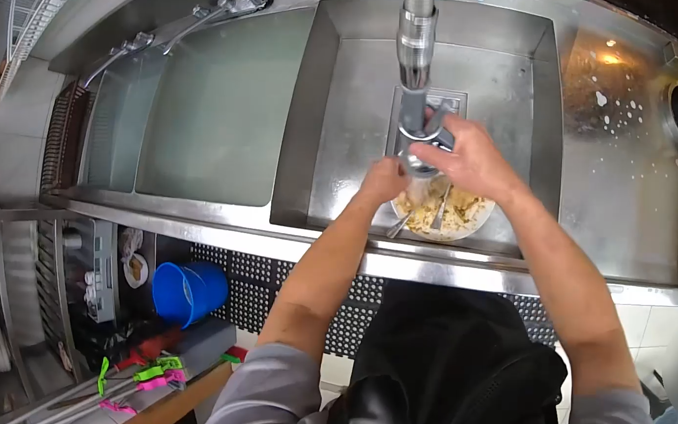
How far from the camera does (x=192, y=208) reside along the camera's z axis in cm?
65.8

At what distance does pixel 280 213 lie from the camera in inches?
25.79

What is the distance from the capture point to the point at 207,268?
1.60 meters

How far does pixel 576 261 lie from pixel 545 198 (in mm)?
352

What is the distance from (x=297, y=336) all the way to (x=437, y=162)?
25.9cm

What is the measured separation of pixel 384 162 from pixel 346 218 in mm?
137

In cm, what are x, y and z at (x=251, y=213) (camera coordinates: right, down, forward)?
(-18.2, 0.2, 61.4)

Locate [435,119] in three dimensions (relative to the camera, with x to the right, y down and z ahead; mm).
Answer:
(104, -104, 311)

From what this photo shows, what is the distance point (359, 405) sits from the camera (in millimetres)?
226

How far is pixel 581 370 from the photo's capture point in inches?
8.31

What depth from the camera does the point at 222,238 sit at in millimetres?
581

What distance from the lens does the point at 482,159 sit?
0.30 meters

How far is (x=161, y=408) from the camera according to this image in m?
0.97

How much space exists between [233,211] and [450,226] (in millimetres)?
490

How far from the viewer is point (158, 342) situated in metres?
1.17

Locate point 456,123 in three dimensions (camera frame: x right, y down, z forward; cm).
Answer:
(13.1, -10.4, 31.8)

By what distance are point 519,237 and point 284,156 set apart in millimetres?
482
